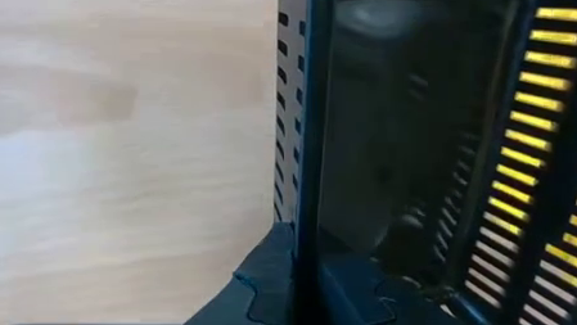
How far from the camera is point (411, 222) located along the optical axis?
0.182 m

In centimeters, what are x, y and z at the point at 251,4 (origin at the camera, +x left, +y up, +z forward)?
(1.5, 6.2, 16.5)

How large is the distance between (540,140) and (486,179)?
0.026 metres

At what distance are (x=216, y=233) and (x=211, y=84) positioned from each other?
62 mm

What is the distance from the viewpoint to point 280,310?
0.062 meters

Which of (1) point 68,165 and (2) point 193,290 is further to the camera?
(2) point 193,290

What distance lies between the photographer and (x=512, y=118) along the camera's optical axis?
0.579 feet

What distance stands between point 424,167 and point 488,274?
0.055 m

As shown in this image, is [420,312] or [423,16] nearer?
[420,312]

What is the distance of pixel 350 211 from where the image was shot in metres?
0.174

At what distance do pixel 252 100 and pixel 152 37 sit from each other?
1.80 inches

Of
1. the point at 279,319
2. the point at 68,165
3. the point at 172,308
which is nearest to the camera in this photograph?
the point at 279,319

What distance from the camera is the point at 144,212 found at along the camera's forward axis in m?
0.165

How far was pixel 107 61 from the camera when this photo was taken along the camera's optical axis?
15.3cm

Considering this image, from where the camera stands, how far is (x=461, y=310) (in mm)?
188

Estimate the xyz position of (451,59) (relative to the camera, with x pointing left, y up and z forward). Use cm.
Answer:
(-6.4, 4.0, 16.8)

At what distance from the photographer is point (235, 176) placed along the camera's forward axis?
17.4cm

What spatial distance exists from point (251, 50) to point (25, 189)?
0.334 ft

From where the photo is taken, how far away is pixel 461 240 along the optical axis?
0.615 feet

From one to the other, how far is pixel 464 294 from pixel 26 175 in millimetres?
189

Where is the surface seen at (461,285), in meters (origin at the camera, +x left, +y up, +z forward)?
(-0.078, -0.056, 0.190)

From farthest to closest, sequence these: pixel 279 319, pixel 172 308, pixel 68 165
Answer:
pixel 172 308 > pixel 68 165 > pixel 279 319

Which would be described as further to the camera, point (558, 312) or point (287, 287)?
point (558, 312)
